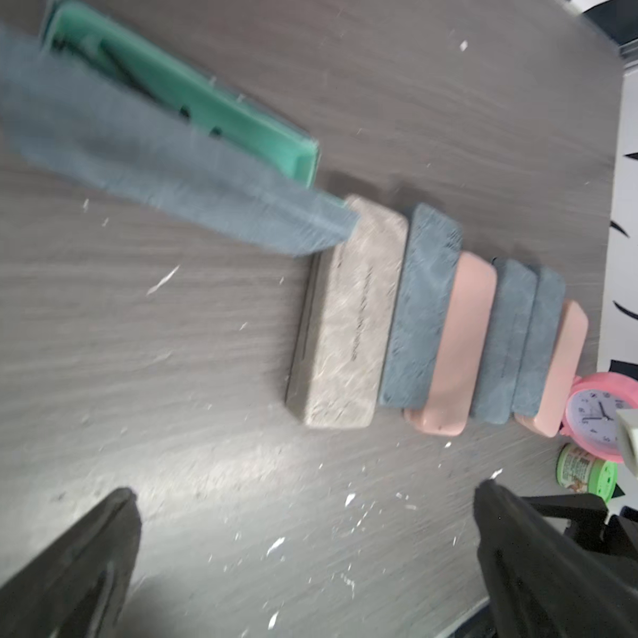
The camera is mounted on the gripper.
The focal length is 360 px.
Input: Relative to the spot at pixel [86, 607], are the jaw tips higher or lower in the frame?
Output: higher
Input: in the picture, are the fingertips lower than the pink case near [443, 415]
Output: yes
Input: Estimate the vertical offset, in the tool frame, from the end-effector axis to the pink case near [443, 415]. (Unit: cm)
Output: 14.9 cm down
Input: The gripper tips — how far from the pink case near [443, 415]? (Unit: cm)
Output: approximately 27.9 cm
